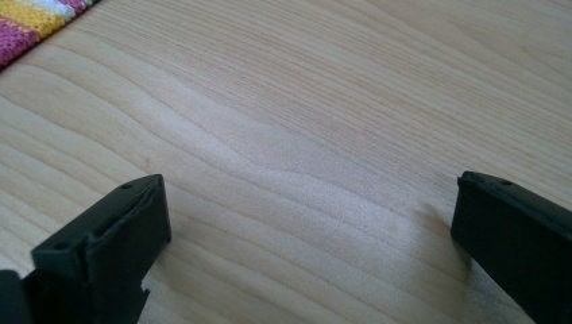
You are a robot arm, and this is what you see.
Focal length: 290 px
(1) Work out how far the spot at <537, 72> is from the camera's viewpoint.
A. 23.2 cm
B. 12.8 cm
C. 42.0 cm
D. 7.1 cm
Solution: B
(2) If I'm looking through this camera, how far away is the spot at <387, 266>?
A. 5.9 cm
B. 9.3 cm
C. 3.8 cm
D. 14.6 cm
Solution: B
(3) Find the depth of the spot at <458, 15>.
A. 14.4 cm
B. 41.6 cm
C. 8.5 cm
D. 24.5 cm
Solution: A
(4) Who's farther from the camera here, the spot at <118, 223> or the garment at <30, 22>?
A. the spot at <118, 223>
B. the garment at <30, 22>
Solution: B
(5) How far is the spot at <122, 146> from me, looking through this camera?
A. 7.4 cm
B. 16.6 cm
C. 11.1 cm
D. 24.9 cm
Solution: C
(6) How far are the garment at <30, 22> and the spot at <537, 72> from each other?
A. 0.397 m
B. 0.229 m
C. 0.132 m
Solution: B
